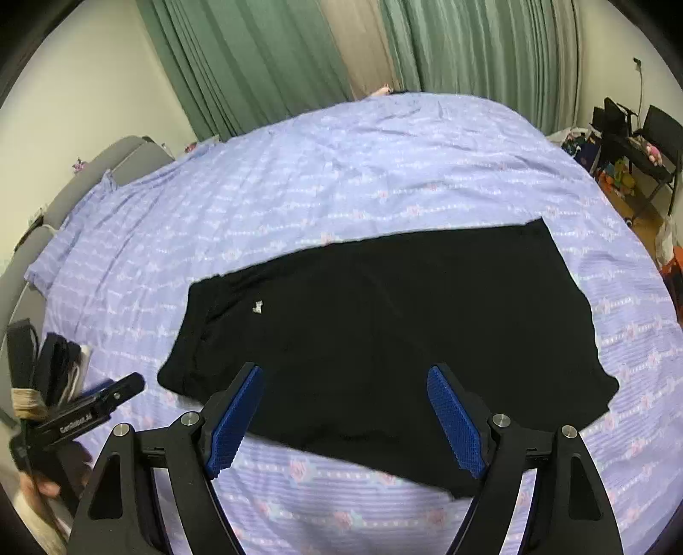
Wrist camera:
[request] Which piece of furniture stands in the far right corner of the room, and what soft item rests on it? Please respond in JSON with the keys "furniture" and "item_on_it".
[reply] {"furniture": "black chair", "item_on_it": "pink toy"}
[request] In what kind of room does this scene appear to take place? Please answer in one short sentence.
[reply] The scene appears to take place in a bedroom.
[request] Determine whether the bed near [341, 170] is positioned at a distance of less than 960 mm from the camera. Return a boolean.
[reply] True
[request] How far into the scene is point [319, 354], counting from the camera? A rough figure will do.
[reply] 268 mm
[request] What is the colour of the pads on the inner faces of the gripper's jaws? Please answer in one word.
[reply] Blue
